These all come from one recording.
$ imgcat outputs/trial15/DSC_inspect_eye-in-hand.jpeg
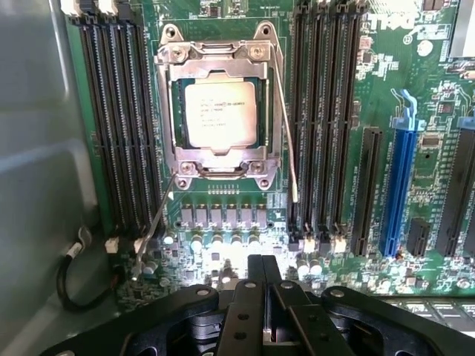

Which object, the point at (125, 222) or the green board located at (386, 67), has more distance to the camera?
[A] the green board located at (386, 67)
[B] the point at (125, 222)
B
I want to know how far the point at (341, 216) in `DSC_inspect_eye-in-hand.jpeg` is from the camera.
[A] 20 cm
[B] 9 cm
A
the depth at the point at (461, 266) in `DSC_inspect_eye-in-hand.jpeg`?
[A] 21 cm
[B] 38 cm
A
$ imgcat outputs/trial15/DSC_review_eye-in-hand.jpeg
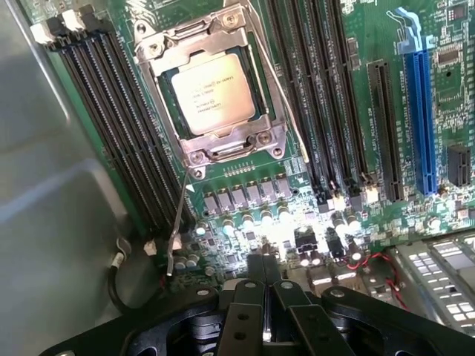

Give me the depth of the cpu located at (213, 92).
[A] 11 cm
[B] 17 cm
B
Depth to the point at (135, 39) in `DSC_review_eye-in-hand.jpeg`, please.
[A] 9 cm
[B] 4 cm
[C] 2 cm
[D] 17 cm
D
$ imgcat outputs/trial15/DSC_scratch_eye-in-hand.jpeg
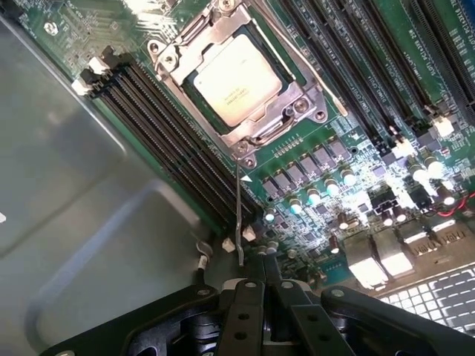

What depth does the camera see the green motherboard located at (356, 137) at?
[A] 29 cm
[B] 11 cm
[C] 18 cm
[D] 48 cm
C
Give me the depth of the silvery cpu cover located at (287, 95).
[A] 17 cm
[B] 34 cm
A
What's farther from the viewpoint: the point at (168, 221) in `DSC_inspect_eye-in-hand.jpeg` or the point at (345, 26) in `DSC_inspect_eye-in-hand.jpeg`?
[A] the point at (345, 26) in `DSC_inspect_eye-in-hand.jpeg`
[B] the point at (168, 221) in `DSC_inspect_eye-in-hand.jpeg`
B
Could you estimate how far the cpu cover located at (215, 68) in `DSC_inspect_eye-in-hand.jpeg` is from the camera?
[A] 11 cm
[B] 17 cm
B
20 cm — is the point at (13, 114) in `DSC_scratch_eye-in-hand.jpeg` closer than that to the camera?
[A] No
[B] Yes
B
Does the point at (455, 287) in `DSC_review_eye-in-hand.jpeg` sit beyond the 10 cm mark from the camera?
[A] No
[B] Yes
B
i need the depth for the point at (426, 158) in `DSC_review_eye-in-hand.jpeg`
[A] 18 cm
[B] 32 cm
A
